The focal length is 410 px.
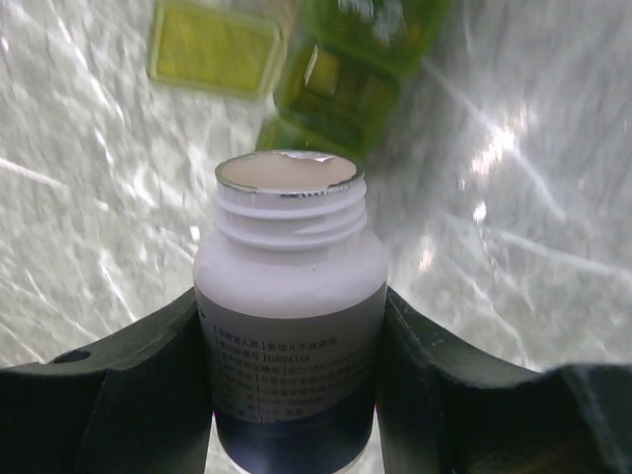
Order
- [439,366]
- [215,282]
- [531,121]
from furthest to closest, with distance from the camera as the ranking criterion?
[531,121] > [215,282] > [439,366]

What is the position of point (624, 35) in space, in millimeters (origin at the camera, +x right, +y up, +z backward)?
(98, 64, -128)

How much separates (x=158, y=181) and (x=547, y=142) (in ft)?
0.576

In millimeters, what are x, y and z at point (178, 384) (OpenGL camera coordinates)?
(-31, -33, -92)

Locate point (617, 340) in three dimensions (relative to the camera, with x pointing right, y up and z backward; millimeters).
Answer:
(142, -49, -190)

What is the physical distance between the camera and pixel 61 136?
0.206 metres

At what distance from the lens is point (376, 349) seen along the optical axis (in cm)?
10.9

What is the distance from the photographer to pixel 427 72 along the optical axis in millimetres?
148

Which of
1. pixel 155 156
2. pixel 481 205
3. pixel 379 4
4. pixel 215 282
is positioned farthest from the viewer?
pixel 155 156

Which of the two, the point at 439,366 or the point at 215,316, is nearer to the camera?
the point at 439,366

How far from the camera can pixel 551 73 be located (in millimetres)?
138

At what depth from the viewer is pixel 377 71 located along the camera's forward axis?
13.1 centimetres

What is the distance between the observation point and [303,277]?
0.087 metres

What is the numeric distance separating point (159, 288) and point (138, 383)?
0.625 ft

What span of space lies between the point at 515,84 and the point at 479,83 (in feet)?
0.039

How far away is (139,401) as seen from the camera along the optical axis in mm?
73

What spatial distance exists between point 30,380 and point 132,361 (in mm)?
28

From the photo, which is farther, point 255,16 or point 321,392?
point 255,16

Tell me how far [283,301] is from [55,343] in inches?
12.33

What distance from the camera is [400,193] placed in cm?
17.7

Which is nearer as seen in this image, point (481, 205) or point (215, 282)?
point (215, 282)

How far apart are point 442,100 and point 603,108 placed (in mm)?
55

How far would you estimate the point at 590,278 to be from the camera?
176 mm
